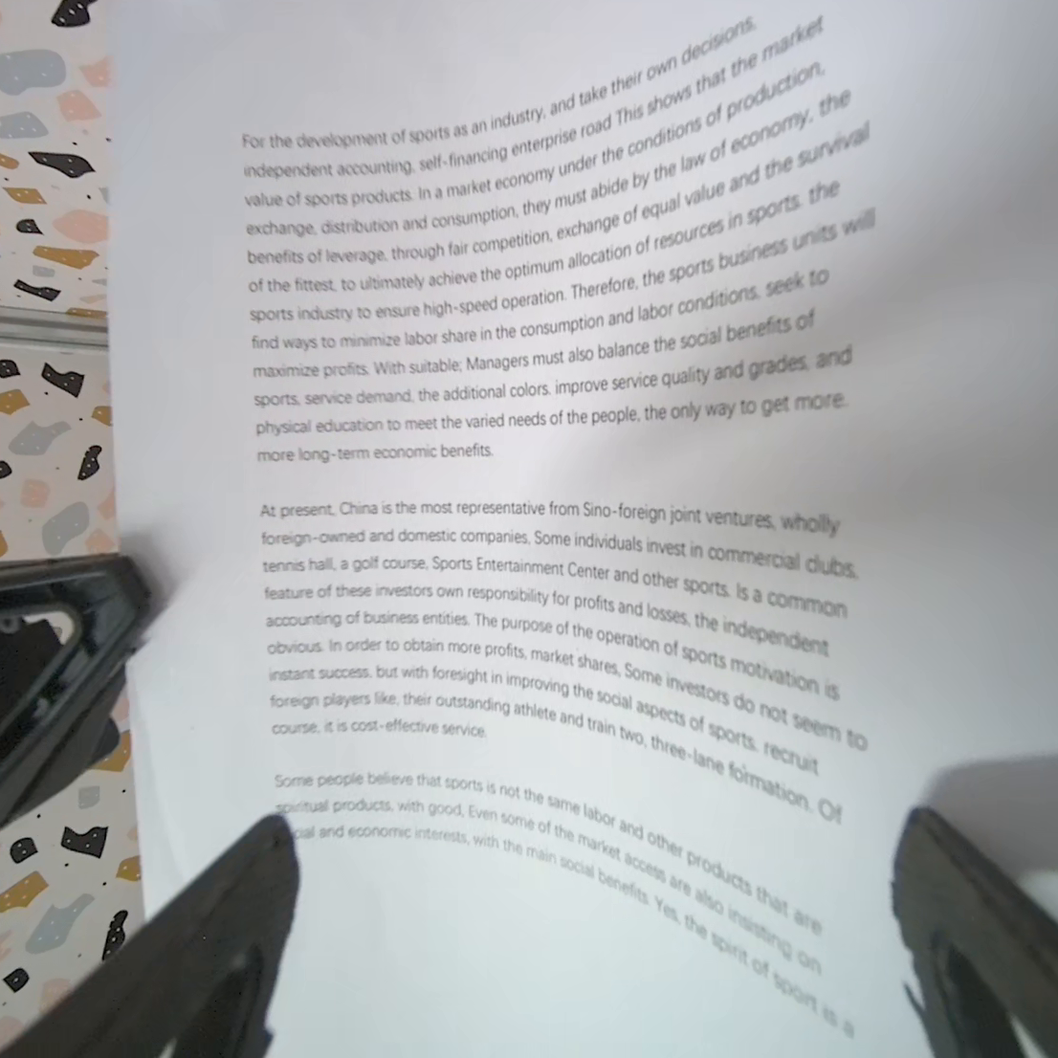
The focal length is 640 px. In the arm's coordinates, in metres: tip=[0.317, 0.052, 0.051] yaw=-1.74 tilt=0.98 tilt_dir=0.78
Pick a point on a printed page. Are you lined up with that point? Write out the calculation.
Printed page: pixel (621, 254)
Where the gripper would land, going straight down: (745, 775)
Offset right in the picture ≈ -0.024 m
Offset up in the picture ≈ 0.095 m
Picture right, in the arm's axes = (cos(yaw), sin(yaw)) = (cos(-1.74), sin(-1.74)) = (-0.168, -0.986)
Picture up, in the arm's axes = (-sin(yaw), cos(yaw)) = (0.986, -0.168)
Move = offset right × picture right + offset up × picture up = -0.024 × (-0.168, -0.986) + 0.095 × (0.986, -0.168) = (0.098, 0.008) m
New position = tip + move = (0.317, 0.052) + (0.098, 0.008) = (0.415, 0.060) m
Length of the move = √(0.098² + 0.008²) = 0.098 m
Lined up (within 0.02 m)? 0.098 ≥ 0.02, so no
